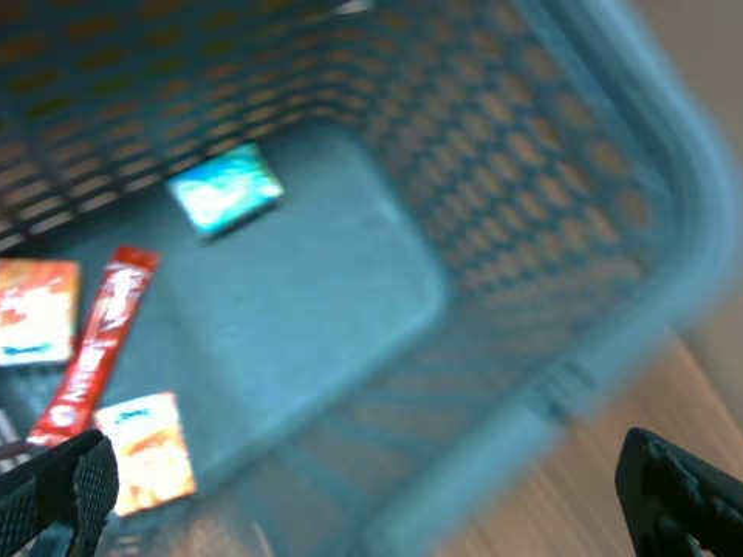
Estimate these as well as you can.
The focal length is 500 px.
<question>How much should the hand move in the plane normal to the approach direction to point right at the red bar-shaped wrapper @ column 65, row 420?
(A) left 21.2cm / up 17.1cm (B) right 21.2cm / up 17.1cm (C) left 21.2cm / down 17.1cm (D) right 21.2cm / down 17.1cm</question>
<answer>(C) left 21.2cm / down 17.1cm</answer>
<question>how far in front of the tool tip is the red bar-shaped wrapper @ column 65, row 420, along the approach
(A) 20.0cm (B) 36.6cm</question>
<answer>(A) 20.0cm</answer>
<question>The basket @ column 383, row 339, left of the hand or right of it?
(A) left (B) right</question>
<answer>(B) right</answer>
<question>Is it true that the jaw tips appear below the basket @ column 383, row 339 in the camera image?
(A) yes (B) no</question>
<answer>(A) yes</answer>
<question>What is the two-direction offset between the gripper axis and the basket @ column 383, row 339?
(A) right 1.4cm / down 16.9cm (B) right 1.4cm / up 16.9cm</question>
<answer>(A) right 1.4cm / down 16.9cm</answer>
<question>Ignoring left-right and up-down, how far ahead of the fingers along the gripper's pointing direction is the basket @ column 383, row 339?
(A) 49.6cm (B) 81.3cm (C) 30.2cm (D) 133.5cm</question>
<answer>(C) 30.2cm</answer>
